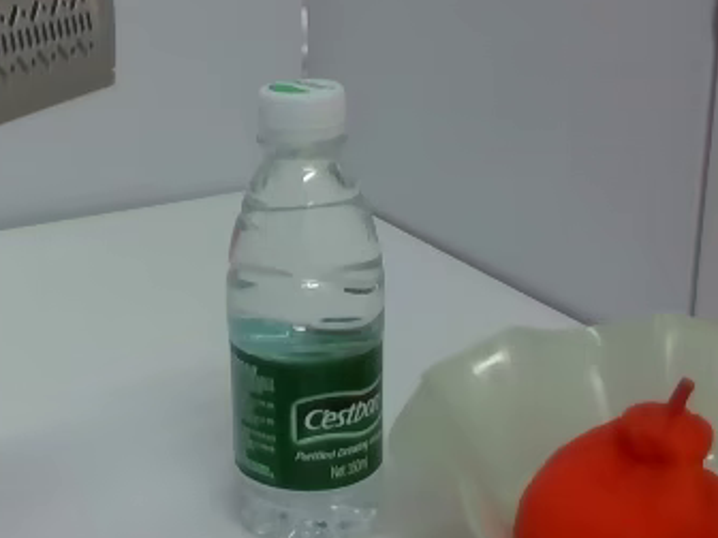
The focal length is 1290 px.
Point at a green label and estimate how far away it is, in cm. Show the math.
Position in the image: (308, 419)
Endpoints: (236, 418), (381, 418)
Apparent size = 381 - 236 = 145 px
Actual size ≈ 5.5 cm
Distance from the camera = focal length × actual size / apparent size = 1290 × 5.5 / 145 = 48.9 cm
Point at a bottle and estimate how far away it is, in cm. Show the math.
Position in the image: (304, 280)
Endpoints: (229, 313), (383, 313)
Apparent size = 383 - 229 = 154 px
Actual size ≈ 5.7 cm
Distance from the camera = focal length × actual size / apparent size = 1290 × 5.7 / 154 = 47.7 cm
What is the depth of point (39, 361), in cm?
68.0
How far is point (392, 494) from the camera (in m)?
0.541
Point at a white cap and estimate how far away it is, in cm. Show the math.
Position in the image: (300, 109)
Endpoints: (261, 109), (345, 109)
Apparent size = 345 - 261 = 84 px
Actual size ≈ 2.9 cm
Distance from the camera = focal length × actual size / apparent size = 1290 × 2.9 / 84 = 44.5 cm
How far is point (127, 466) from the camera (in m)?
0.571
